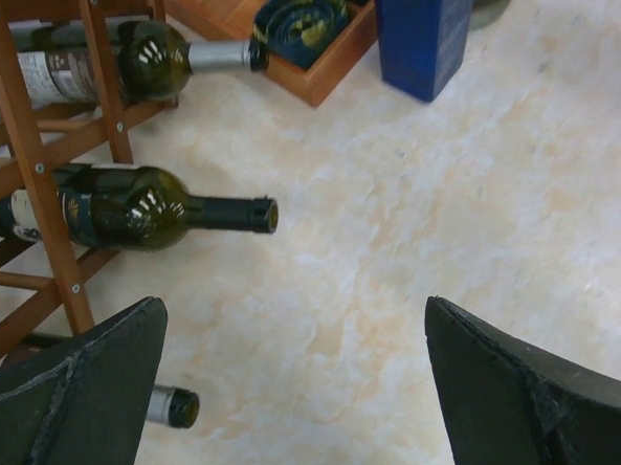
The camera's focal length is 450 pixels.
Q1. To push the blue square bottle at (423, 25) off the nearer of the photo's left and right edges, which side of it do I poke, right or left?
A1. left

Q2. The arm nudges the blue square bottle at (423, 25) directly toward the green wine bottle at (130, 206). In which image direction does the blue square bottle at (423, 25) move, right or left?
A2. left

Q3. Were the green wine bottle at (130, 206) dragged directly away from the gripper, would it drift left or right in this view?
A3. left

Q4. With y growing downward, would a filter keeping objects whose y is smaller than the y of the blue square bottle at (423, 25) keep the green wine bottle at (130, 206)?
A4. no

